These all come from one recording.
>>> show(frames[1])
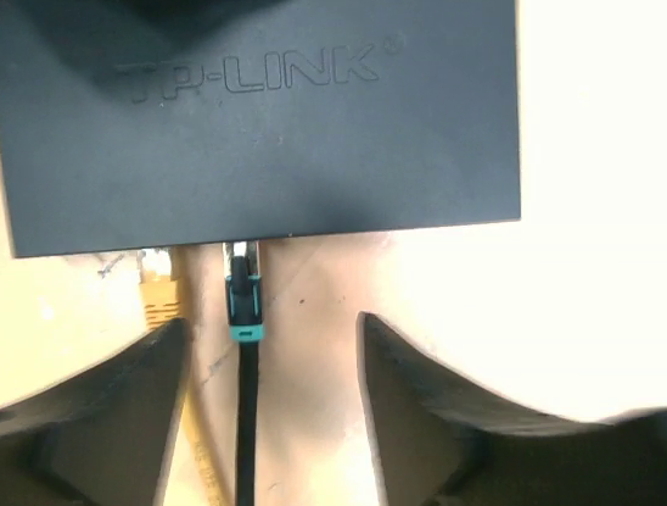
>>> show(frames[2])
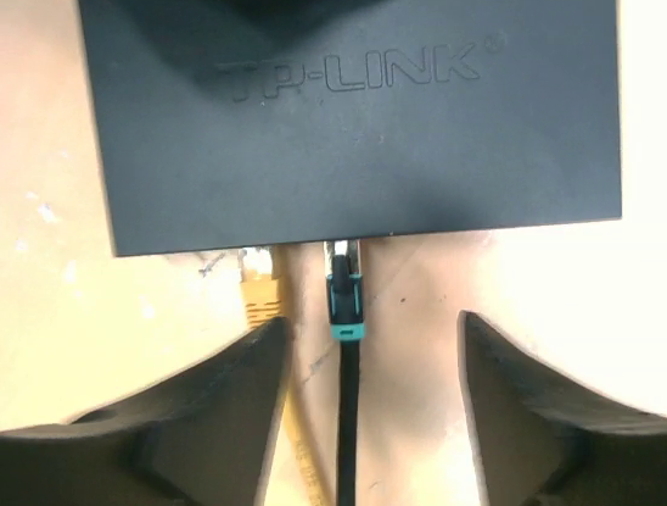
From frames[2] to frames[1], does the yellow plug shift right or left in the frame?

left

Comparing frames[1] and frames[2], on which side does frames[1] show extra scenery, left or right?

right

